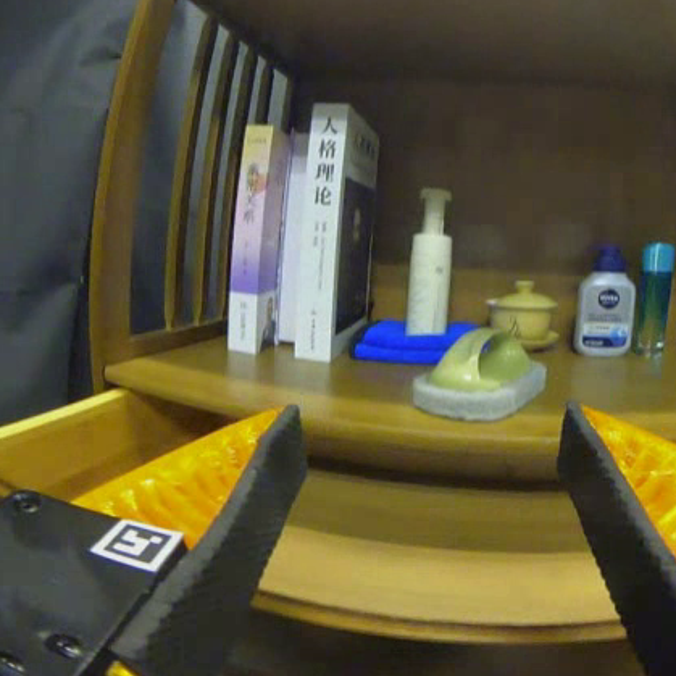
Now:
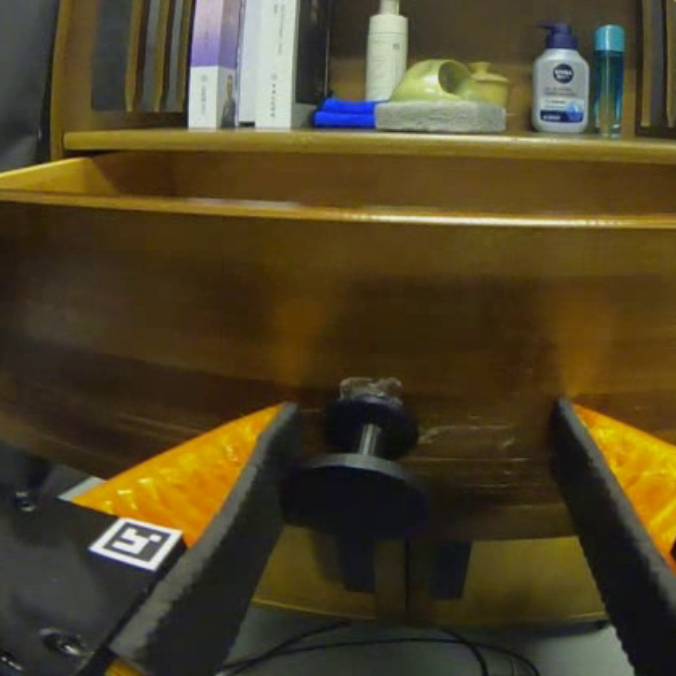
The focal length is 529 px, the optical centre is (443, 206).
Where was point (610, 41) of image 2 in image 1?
[658, 261]
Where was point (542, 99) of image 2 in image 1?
[586, 324]
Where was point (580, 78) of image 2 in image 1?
[625, 302]
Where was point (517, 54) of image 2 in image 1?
[564, 259]
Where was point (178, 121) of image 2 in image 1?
[218, 337]
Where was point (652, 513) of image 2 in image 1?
on the gripper
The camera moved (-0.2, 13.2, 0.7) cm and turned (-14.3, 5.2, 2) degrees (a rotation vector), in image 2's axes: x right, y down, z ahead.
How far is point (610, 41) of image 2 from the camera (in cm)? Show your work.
Match in image 1: (658, 261)
Lens distortion: too large to triangulate
Depth ~ 54.8 cm
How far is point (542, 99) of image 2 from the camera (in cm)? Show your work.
Match in image 1: (586, 324)
Lens distortion: too large to triangulate
Depth ~ 56.4 cm
